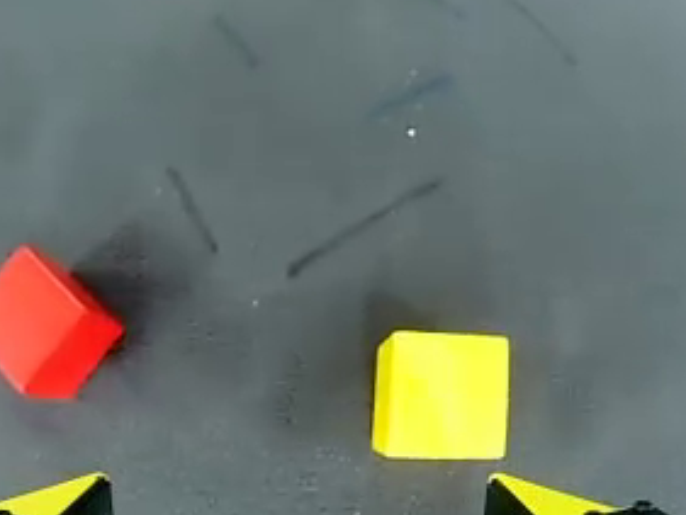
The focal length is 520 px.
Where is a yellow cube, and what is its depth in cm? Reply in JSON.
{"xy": [441, 397], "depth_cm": 11.8}
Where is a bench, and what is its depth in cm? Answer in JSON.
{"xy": [305, 57], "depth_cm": 17.4}
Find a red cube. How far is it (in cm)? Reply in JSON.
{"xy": [40, 324], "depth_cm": 12.1}
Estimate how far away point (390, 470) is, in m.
0.143
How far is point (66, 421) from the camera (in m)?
0.145
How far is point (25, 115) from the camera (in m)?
0.169
